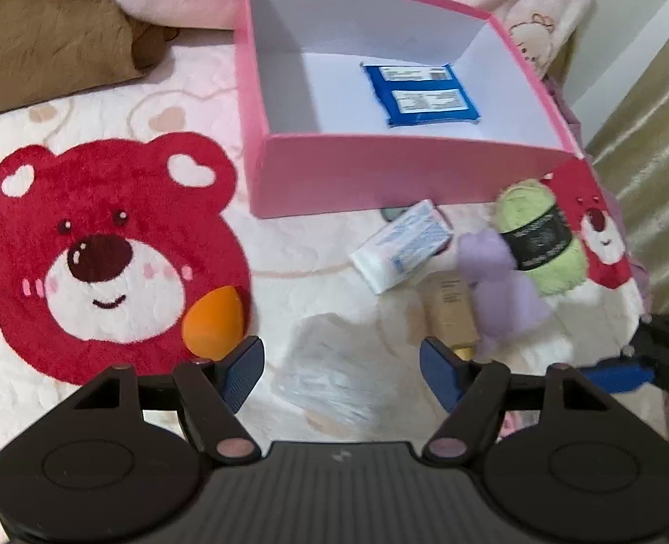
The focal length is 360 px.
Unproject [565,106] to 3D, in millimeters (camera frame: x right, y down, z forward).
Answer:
(380, -271, 461)

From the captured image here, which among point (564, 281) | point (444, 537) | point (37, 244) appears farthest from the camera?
point (564, 281)

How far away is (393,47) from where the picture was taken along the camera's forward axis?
0.362m

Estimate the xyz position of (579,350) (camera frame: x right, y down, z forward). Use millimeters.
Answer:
(273, 89, 330)

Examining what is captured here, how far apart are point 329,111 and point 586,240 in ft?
1.183

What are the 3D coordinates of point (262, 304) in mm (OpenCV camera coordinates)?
(-53, 24, 264)

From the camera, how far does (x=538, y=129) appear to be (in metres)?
0.308

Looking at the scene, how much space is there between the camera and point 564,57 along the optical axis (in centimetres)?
56.6

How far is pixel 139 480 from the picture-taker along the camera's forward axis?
4.8cm

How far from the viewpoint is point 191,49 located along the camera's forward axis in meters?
0.312

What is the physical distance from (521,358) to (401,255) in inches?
6.16

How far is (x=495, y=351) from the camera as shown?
0.966 feet

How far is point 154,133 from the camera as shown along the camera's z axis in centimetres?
27.3

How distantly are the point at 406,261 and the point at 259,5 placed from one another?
0.280 meters

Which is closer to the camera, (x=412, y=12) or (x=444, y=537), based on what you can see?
(x=444, y=537)

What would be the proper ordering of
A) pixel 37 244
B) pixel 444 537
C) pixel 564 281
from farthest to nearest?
1. pixel 564 281
2. pixel 37 244
3. pixel 444 537

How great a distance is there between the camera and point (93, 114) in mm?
259

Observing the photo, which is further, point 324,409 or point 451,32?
point 451,32

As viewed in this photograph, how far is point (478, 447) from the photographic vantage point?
0.200 ft

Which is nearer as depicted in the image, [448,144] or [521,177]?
[448,144]

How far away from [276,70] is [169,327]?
27.1 centimetres

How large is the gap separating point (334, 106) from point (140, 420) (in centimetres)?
33.6

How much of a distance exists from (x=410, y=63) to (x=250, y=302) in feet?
1.122
